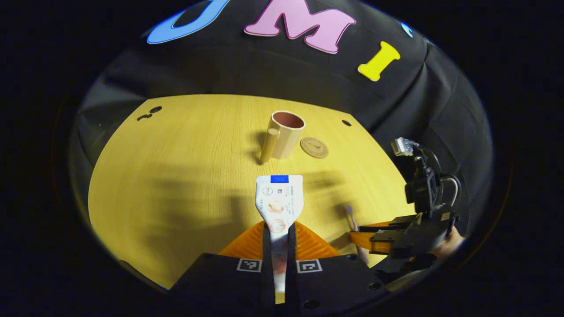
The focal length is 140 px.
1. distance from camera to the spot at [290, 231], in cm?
About 10.7 cm.
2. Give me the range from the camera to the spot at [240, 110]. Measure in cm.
About 43.2 cm.
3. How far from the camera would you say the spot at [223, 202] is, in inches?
About 8.8 in.
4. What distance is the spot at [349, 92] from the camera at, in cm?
About 56.3 cm.
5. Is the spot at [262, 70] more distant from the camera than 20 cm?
Yes.
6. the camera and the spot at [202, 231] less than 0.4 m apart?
Yes.
